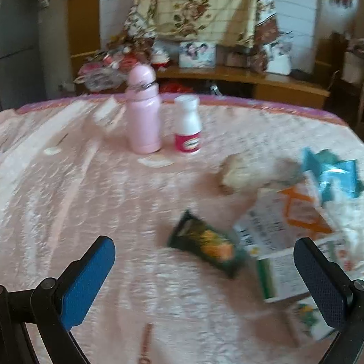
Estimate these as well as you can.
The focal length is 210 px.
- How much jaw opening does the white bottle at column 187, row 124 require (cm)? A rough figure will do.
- 5 centimeters
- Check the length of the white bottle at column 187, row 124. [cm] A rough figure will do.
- 11 centimeters
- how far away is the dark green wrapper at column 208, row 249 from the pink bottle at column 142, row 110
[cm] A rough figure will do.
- 26 centimeters
